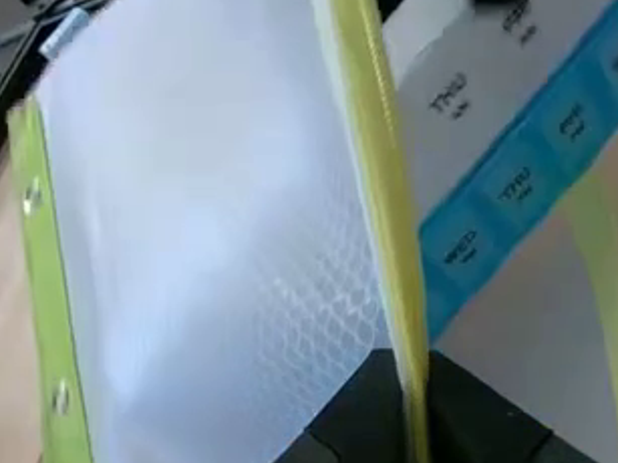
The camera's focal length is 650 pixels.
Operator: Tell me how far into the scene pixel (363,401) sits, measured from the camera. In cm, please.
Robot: Close to 8.1 cm.
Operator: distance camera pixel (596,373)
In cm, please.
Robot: I'd estimate 20.8 cm.
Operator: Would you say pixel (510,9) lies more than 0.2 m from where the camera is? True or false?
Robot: False
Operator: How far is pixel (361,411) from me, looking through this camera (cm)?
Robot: Roughly 7.8 cm from the viewpoint.
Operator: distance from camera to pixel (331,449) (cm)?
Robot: That's 6.8 cm.
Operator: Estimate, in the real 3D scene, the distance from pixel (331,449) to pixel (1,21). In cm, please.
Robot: Roughly 354.9 cm in a straight line.
